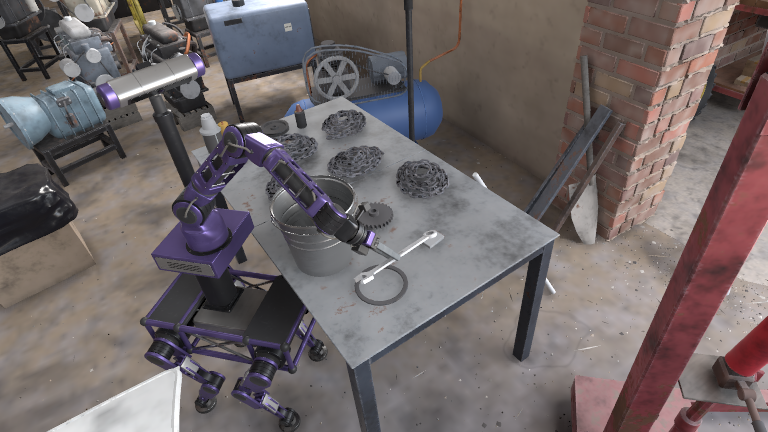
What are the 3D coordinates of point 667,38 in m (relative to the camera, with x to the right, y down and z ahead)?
(1.206, -0.755, 1.975)

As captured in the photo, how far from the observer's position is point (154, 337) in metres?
1.841

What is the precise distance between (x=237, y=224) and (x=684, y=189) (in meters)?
2.831

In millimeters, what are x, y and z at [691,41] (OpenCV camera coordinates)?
(1360, -772, 2053)

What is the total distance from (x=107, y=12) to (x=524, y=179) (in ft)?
14.366

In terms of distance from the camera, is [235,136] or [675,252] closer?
[235,136]

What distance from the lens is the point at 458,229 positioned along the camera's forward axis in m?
1.736

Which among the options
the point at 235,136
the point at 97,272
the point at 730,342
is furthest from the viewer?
the point at 97,272

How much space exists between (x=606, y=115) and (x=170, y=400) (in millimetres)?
2250

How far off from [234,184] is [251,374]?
85.1cm

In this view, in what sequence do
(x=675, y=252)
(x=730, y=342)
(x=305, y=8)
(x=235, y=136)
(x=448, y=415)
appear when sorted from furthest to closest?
(x=305, y=8) > (x=675, y=252) > (x=730, y=342) > (x=448, y=415) > (x=235, y=136)

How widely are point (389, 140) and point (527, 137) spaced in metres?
1.326

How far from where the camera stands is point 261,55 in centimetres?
388.9

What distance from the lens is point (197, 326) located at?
181.3 cm

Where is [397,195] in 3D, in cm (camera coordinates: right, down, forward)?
(5.6, -8.5, 192.4)

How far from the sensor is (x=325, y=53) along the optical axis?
2.756 meters

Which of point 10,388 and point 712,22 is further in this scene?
point 10,388

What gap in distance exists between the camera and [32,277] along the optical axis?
2.666 meters

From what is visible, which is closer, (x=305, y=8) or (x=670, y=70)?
(x=670, y=70)

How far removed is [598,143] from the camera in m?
2.500

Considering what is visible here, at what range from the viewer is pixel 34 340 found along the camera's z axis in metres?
2.456

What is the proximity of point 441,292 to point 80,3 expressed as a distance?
15.838 feet

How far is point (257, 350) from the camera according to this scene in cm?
169.3
